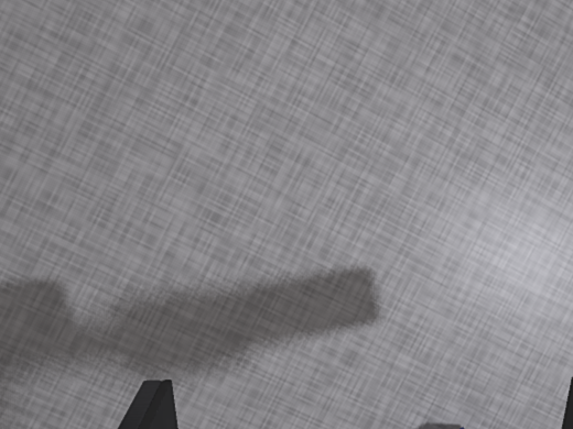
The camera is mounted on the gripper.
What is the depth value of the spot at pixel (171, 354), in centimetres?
~19.9 centimetres
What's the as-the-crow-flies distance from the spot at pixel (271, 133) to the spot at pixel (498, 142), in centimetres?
~9.2 centimetres
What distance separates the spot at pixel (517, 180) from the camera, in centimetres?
~19.1 centimetres
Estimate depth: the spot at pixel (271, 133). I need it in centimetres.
~19.0 centimetres
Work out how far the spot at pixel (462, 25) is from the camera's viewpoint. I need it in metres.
~0.185 metres
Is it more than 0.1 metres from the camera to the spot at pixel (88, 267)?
Yep
